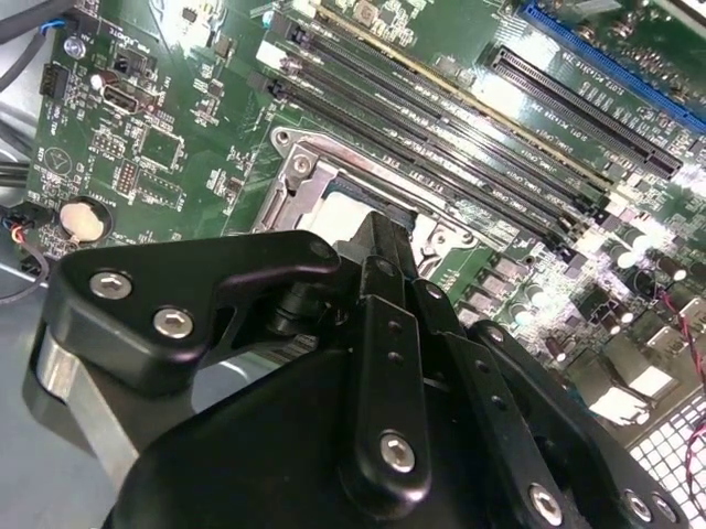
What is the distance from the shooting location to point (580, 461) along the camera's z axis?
0.088 m

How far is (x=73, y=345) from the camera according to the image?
6.8 cm

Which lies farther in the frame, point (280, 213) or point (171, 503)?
point (280, 213)

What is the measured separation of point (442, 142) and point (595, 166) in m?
0.068

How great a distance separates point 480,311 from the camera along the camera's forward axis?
0.721 feet

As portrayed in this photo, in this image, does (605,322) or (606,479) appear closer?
(606,479)

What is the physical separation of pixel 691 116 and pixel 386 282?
5.75 inches

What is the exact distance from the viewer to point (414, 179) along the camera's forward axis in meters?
0.191

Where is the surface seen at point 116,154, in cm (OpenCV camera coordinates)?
(-10.5, -4.8, 19.4)

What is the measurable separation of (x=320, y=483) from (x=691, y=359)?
21.7cm

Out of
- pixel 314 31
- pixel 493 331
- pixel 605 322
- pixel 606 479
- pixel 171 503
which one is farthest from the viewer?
pixel 605 322

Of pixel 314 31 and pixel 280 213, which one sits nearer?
pixel 314 31

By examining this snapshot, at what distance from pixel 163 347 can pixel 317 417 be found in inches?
1.04

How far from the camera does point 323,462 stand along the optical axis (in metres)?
0.064

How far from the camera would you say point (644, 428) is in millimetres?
208

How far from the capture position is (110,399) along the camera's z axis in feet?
0.215

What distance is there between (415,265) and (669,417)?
157mm

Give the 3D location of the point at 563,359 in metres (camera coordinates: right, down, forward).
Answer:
(0.107, 0.049, 0.220)

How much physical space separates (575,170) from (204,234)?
170 millimetres

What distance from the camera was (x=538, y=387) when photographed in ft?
0.337

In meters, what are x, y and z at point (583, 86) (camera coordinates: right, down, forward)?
(0.092, -0.070, 0.172)

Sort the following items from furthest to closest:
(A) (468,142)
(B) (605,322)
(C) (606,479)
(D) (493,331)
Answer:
1. (B) (605,322)
2. (A) (468,142)
3. (D) (493,331)
4. (C) (606,479)

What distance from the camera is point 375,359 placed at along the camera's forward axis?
8.0 cm
